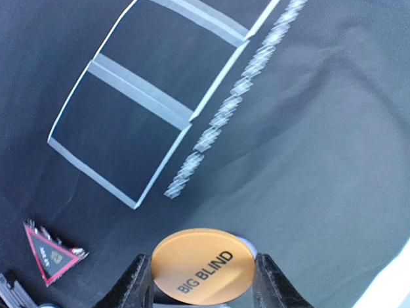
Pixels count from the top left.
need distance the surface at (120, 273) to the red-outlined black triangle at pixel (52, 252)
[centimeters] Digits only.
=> 6.5
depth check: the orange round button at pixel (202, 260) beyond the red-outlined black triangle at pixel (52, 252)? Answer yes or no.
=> No.
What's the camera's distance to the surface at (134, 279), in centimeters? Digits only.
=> 6.8
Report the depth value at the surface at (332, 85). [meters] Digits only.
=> 0.156
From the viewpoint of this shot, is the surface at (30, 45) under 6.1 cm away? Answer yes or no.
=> No.
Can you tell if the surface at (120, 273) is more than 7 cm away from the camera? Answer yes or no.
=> Yes.
